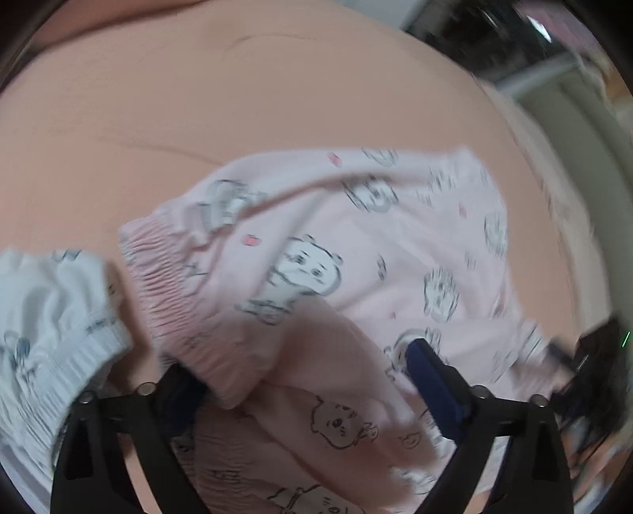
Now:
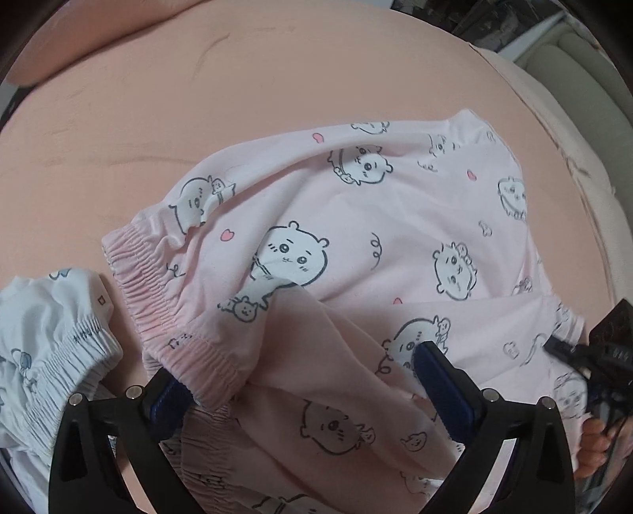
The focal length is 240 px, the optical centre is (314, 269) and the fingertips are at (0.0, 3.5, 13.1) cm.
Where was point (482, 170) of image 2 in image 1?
[472, 206]
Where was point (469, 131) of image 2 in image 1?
[464, 169]
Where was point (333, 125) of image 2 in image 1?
[346, 148]
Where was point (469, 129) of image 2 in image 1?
[465, 168]
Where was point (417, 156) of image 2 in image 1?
[417, 188]
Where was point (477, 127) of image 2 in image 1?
[472, 167]
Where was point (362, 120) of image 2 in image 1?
[372, 147]
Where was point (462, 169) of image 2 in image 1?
[455, 204]
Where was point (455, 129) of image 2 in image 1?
[452, 166]
